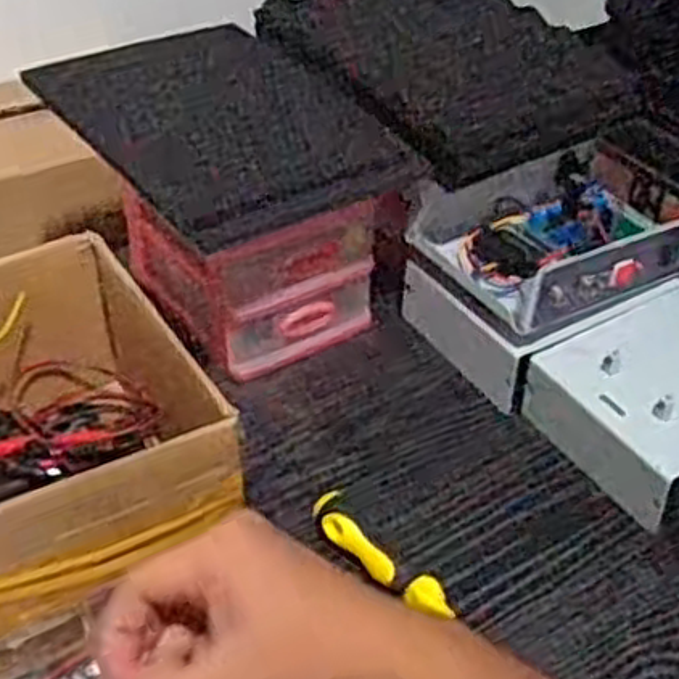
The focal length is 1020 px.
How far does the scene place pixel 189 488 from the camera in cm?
57.6

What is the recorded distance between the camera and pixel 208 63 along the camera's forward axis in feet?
2.739

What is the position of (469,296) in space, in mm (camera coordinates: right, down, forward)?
(98, -32, 769)

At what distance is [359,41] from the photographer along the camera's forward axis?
31.90 inches

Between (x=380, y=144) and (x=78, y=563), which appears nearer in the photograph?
(x=78, y=563)

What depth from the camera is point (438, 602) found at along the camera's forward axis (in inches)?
23.93

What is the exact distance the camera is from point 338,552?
2.141 feet

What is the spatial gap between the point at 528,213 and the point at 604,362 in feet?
0.570

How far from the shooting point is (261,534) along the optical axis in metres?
0.468

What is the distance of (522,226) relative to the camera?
2.716 feet

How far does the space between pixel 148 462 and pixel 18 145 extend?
19.13 inches

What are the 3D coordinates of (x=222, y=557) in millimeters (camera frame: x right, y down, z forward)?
(-50, 95, 458)

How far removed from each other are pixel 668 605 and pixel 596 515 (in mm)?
79

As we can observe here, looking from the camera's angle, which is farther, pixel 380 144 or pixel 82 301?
pixel 380 144

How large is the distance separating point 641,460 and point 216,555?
33.3 centimetres

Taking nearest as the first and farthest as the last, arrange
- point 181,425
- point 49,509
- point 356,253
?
point 49,509 < point 181,425 < point 356,253

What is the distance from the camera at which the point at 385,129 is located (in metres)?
0.795

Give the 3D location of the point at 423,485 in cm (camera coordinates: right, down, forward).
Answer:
(6.3, 10.8, 75.9)

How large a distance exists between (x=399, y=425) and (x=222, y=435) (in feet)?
0.757

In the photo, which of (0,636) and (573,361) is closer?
(0,636)

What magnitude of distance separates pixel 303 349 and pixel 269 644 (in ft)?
1.210

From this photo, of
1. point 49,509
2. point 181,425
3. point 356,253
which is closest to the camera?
point 49,509

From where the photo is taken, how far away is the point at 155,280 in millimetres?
861
